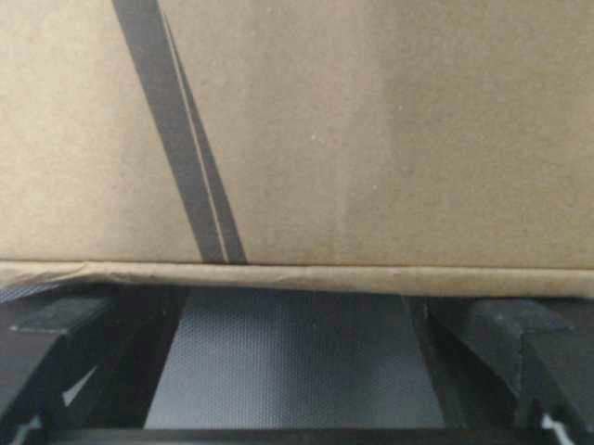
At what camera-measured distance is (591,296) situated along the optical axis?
0.323ft

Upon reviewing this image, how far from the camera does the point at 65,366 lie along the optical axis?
0.088m

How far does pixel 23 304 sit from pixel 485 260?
76 mm

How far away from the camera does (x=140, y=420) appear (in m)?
0.120

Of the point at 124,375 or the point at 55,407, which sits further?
the point at 124,375

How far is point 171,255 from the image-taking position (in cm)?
10.1

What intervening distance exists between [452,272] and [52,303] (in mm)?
66

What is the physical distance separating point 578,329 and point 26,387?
7.6 cm

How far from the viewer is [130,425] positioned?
0.380 feet

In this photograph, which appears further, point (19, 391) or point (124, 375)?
point (124, 375)

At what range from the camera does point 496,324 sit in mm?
93

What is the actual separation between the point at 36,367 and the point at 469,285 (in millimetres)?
67

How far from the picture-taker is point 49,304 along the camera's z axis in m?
0.100

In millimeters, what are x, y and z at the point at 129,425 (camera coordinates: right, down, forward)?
(-31, 37, 115)

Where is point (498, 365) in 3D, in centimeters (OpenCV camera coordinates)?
(3.2, 2.1, 9.3)

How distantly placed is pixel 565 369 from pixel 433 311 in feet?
0.160

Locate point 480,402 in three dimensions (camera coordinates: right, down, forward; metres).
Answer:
(0.036, 0.033, 0.117)

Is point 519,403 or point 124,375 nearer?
point 519,403

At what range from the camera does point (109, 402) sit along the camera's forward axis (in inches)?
4.66

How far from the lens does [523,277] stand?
0.098 metres
